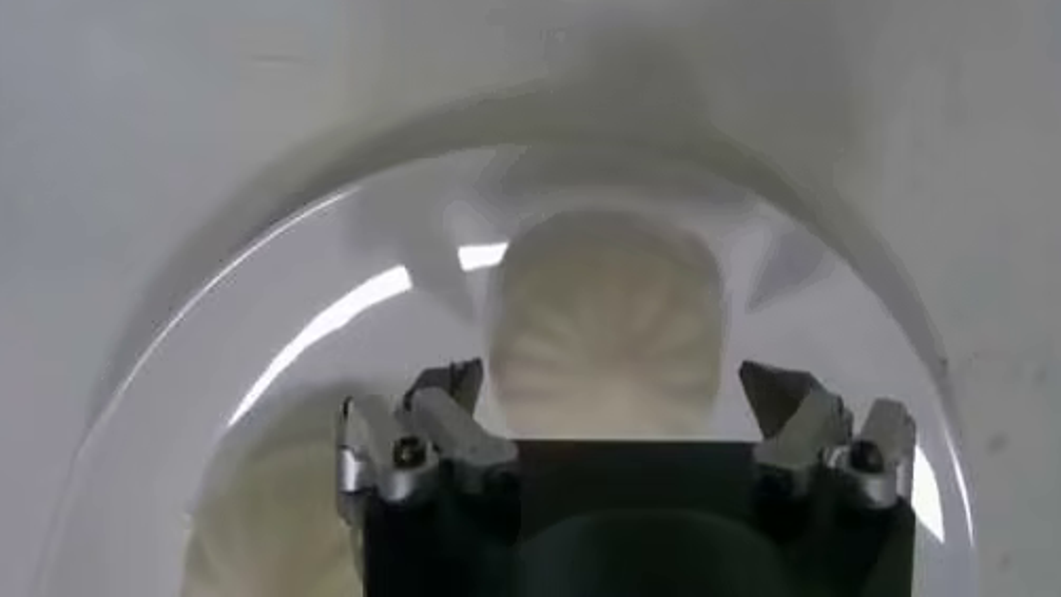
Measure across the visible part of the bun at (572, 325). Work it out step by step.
Real size ≈ 8.6 cm
Opposite edges: (490, 325), (724, 325)
Size in pixels = 724 − 490 = 234 px
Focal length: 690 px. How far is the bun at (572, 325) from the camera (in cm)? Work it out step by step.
Depth = focal length × real size ÷ size in pixels = 690 × 8.6 ÷ 234 = 25.4 cm
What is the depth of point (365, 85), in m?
0.250
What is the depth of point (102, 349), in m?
0.236
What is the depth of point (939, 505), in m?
0.264
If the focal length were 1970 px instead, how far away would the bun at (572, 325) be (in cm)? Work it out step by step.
Depth = focal length × real size ÷ size in pixels = 1970 × 8.6 ÷ 234 = 72.4 cm
